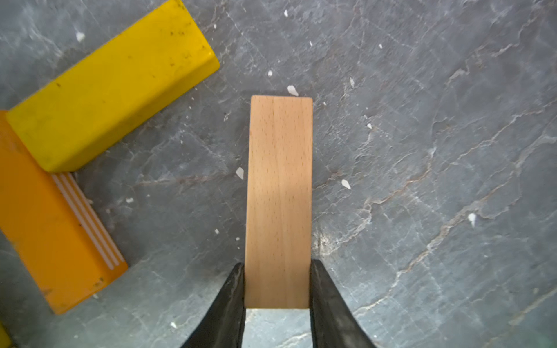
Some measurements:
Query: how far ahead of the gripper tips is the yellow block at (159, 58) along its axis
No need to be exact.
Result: Looks like 3 cm.
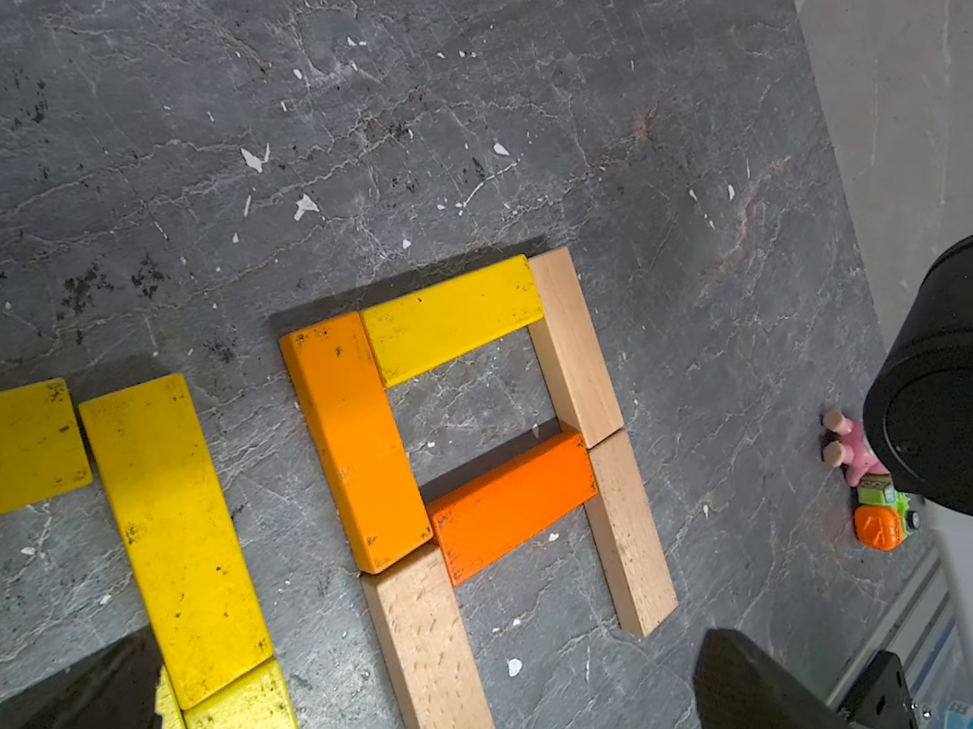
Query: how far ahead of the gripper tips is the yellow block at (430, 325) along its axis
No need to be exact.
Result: Looks like 15 cm.
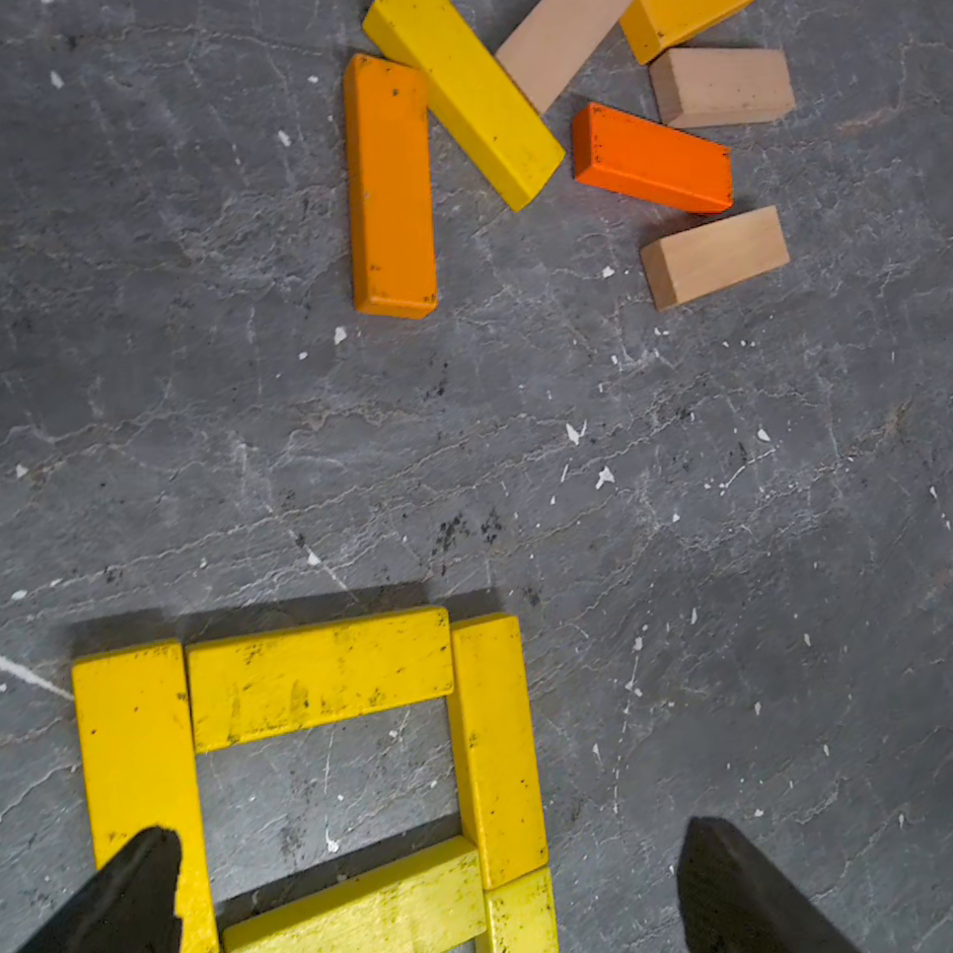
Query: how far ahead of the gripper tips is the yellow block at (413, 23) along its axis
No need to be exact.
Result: Looks like 24 cm.
